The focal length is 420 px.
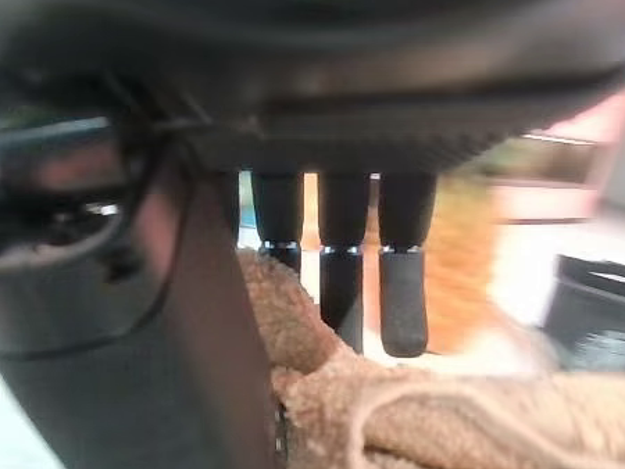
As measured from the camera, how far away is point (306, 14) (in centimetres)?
4.8

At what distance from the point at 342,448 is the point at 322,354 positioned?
0.070 feet

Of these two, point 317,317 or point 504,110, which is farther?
point 317,317

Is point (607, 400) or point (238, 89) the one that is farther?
point (607, 400)

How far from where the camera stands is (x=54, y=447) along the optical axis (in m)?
0.063

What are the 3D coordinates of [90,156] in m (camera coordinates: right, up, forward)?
(-0.028, 0.010, 0.054)

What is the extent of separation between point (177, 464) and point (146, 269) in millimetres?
37

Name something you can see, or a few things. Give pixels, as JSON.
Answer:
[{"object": "dark basket", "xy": [621, 318]}]

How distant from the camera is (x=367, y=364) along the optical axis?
0.319 ft

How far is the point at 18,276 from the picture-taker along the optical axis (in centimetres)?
4.8

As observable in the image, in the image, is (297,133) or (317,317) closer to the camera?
(297,133)

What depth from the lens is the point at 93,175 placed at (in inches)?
2.15

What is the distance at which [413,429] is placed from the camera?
0.089 meters

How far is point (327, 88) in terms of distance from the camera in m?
0.054

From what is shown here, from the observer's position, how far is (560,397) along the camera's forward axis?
9.5 cm

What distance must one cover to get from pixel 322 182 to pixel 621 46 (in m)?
0.101

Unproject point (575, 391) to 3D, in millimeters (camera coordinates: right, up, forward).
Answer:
(61, -37, 96)
